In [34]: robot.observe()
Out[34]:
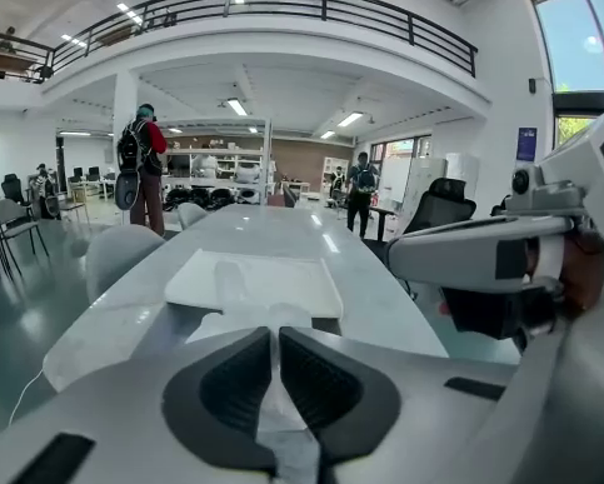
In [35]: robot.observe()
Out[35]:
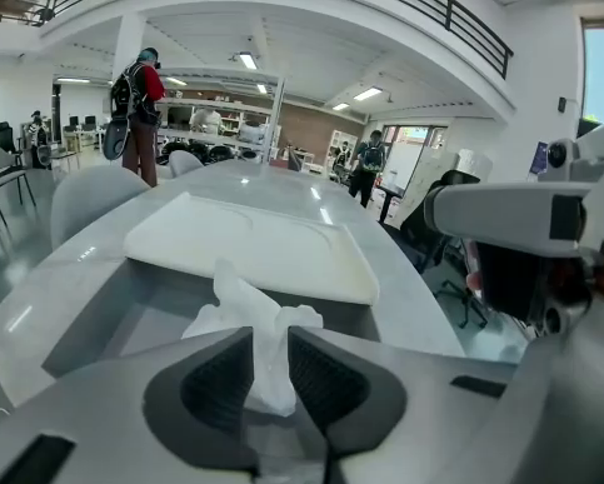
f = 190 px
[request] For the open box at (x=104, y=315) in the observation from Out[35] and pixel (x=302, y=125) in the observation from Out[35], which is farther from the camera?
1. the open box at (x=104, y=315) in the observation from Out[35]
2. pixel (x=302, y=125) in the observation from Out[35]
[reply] 2. pixel (x=302, y=125) in the observation from Out[35]
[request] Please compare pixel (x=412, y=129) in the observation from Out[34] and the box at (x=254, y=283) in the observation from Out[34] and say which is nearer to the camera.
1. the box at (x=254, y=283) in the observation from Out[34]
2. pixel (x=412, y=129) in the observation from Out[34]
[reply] 1. the box at (x=254, y=283) in the observation from Out[34]
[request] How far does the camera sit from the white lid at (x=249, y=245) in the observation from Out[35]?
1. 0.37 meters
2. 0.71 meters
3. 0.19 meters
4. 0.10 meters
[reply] 3. 0.19 meters
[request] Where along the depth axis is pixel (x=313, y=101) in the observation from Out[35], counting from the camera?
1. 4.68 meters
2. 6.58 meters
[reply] 1. 4.68 meters
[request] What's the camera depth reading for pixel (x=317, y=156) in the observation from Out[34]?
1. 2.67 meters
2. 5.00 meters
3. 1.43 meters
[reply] 2. 5.00 meters
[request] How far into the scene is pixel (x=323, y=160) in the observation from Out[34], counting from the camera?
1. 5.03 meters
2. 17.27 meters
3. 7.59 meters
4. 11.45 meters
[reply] 1. 5.03 meters
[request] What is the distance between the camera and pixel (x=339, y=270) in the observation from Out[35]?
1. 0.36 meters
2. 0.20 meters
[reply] 2. 0.20 meters
